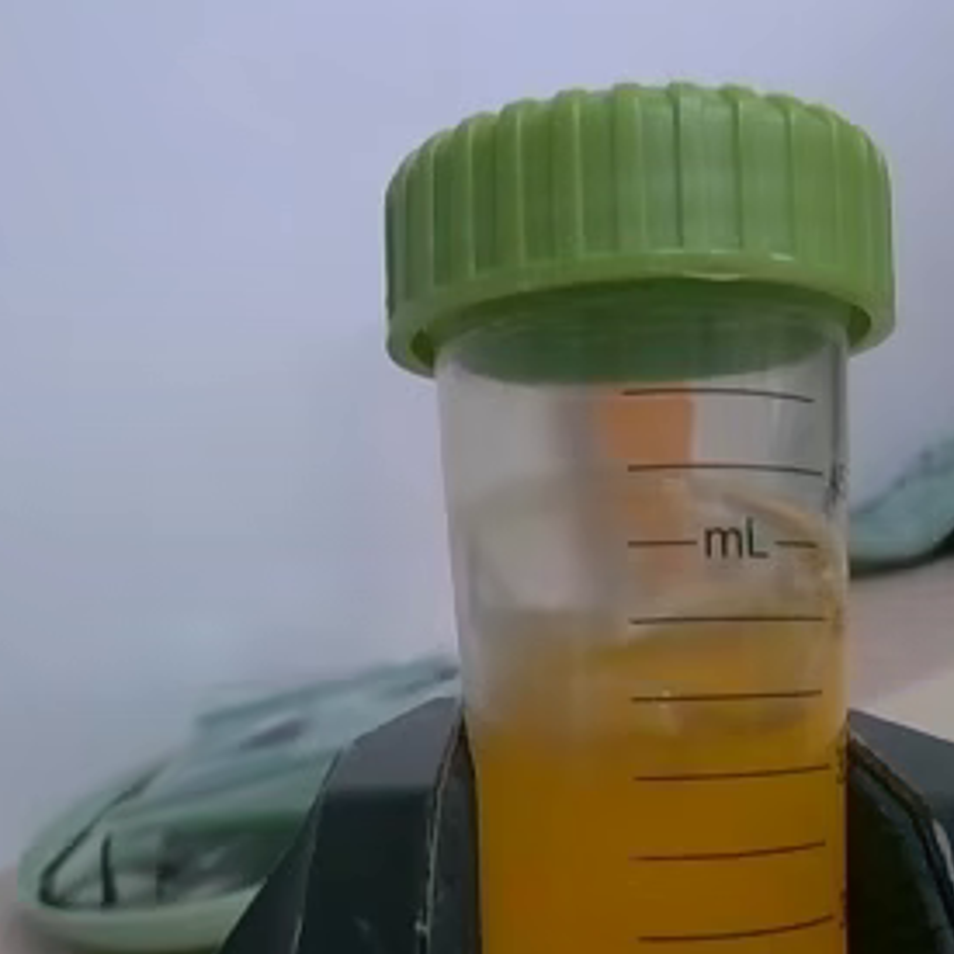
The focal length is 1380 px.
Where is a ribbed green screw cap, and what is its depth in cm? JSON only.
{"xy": [629, 182], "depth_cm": 7.6}
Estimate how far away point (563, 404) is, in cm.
8.1
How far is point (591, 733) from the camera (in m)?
0.08
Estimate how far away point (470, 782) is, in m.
0.09
